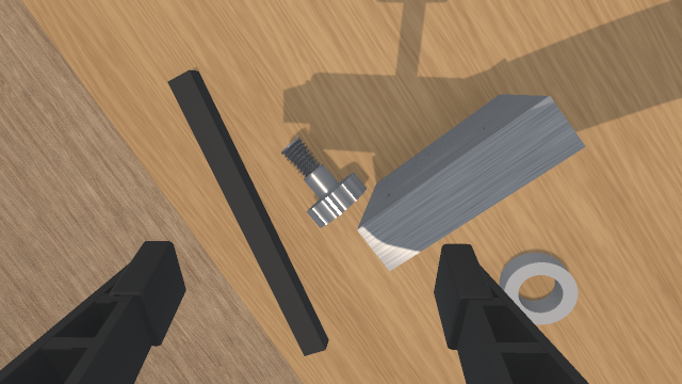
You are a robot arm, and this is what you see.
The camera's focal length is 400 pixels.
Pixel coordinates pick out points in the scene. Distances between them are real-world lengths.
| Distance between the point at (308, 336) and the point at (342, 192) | 5.8 inches |
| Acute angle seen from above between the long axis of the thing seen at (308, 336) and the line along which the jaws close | 65 degrees |
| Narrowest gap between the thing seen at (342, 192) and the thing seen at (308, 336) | 1.8 inches |
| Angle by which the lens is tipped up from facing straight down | 17 degrees |
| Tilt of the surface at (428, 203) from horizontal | 0 degrees |
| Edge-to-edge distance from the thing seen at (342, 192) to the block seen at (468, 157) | 0.2 inches |
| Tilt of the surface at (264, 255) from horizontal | 0 degrees |
